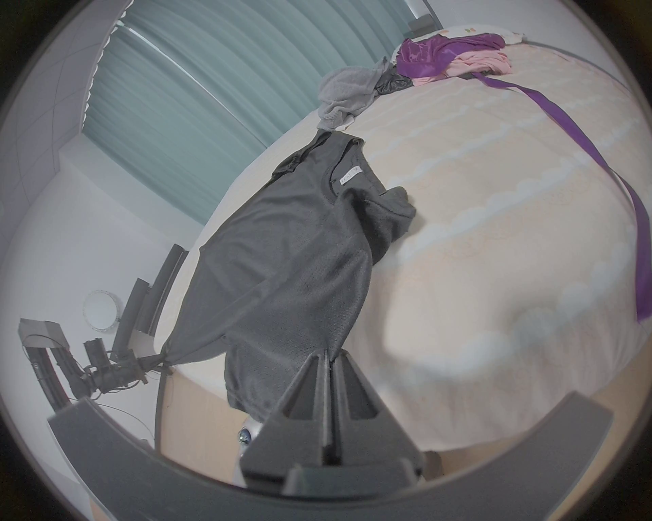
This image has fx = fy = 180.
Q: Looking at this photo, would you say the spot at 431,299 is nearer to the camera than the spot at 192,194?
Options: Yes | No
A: Yes
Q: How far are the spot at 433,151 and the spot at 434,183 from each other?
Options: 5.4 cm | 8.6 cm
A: 5.4 cm
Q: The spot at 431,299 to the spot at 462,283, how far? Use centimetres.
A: 2.0 cm.
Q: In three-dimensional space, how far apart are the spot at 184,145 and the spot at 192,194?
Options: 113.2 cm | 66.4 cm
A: 66.4 cm
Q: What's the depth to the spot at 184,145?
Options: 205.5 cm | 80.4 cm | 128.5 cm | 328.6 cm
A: 128.5 cm
